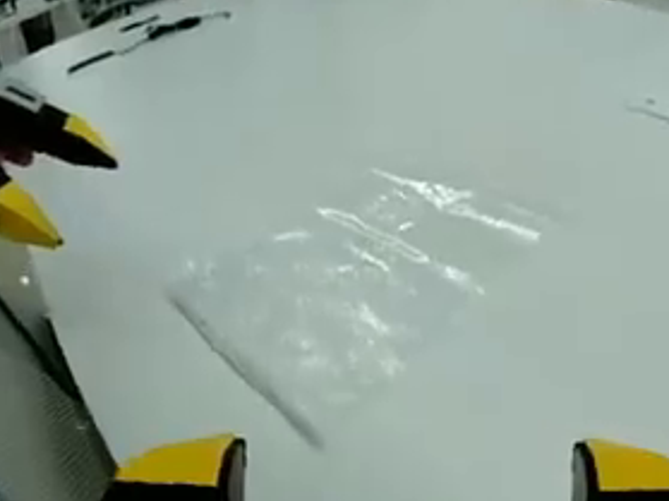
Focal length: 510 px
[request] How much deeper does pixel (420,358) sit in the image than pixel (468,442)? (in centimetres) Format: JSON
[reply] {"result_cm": 4.7}
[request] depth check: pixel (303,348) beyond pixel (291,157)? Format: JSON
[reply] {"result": false}
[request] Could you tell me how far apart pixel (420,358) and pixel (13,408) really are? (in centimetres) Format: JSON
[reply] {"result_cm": 25.6}
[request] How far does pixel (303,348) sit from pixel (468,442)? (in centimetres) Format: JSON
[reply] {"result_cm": 11.2}
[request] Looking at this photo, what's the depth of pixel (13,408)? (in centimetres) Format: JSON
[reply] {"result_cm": 26.3}
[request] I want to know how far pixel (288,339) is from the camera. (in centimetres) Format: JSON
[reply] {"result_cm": 30.4}
